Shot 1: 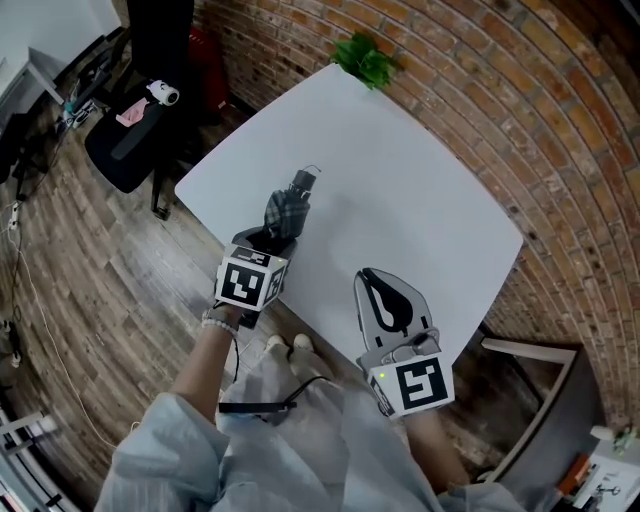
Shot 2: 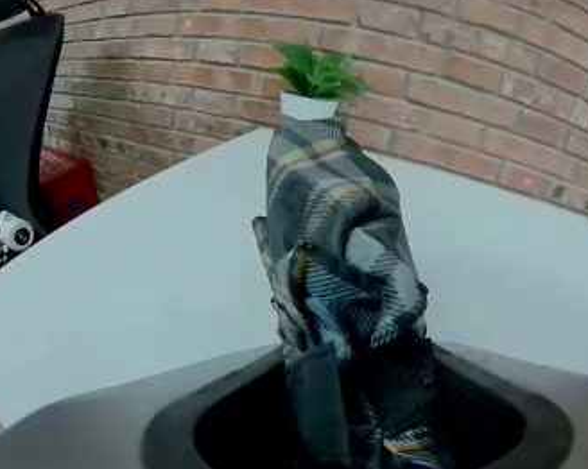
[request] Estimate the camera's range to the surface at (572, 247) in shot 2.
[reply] ~12.7 inches
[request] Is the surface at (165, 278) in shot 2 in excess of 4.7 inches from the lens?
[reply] Yes
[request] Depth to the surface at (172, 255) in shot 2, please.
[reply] ~10.2 inches
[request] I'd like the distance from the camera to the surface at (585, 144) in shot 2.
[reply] ~14.1 inches
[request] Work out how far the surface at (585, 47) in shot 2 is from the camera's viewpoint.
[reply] ~10.4 inches
